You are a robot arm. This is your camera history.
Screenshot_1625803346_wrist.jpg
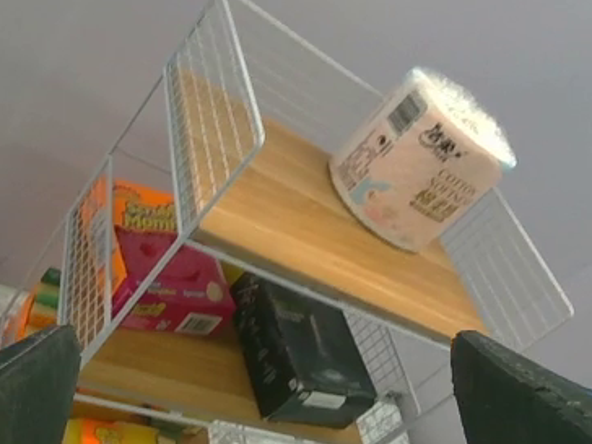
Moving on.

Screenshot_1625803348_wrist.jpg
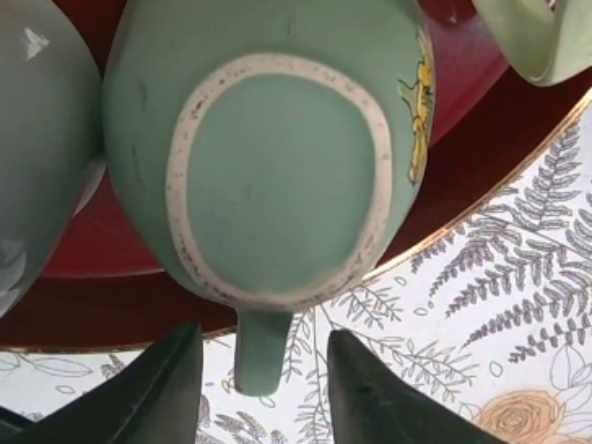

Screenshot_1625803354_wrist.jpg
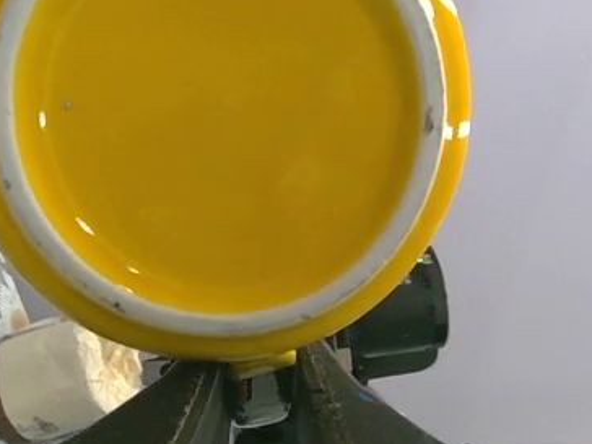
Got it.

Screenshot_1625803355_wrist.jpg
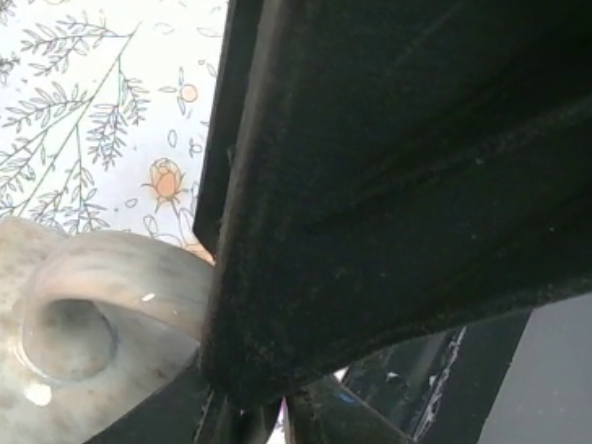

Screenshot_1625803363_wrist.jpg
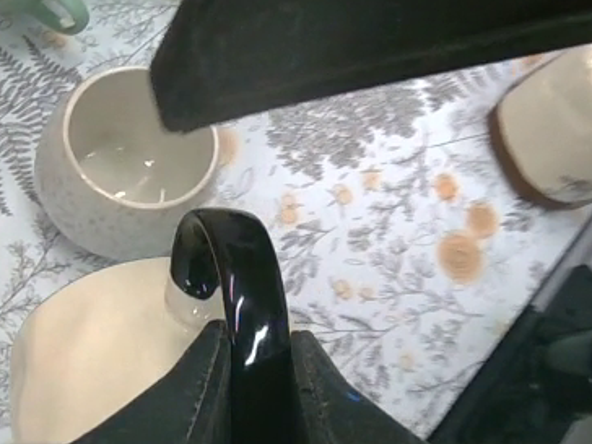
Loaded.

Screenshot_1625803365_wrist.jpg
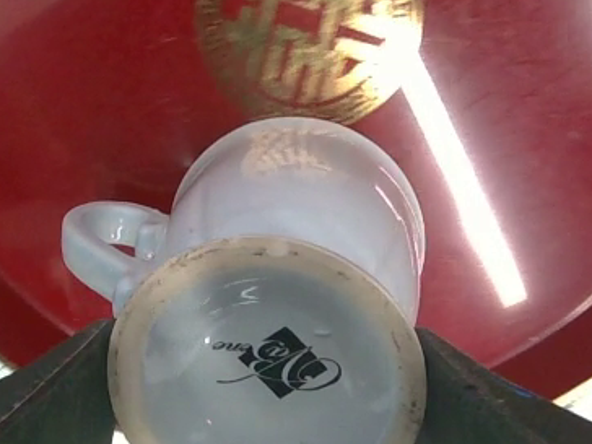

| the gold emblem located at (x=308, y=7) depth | 0.205 m |
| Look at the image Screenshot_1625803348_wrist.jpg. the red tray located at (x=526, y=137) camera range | 0.170 m |
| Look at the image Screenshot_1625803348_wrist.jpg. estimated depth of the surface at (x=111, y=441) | 0.078 m |
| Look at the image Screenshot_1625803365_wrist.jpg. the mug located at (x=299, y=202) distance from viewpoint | 0.140 m |
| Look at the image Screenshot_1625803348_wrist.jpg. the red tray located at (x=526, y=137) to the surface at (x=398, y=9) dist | 0.062 m |
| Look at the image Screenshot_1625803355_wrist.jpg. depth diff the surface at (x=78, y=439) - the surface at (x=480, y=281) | 0.032 m |
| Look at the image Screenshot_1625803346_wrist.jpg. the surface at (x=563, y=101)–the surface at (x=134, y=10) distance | 0.503 m |
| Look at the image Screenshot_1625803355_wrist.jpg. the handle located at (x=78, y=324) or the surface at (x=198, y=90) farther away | The surface at (x=198, y=90) |
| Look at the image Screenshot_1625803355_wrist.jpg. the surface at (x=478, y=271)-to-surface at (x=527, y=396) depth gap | 0.377 m |
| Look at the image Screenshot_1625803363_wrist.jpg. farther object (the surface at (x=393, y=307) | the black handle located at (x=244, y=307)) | The surface at (x=393, y=307) |
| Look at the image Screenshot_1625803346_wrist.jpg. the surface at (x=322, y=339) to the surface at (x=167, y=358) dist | 0.142 m |
